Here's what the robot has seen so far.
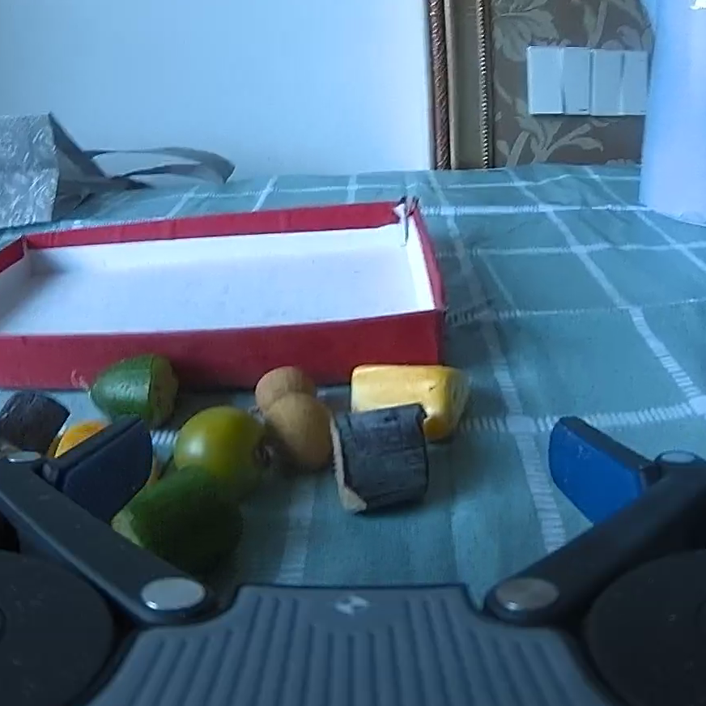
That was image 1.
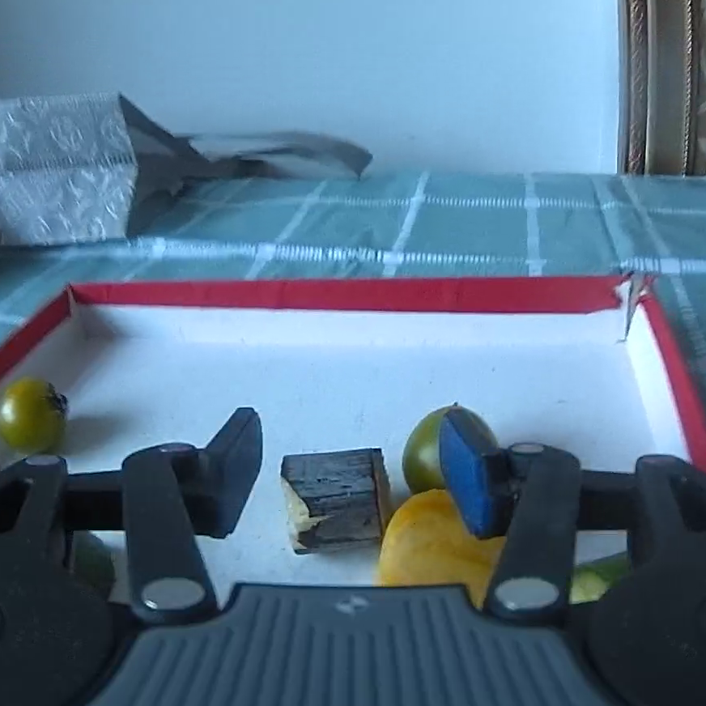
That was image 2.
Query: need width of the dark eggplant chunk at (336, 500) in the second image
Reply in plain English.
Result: I'd put it at 1.3 inches.
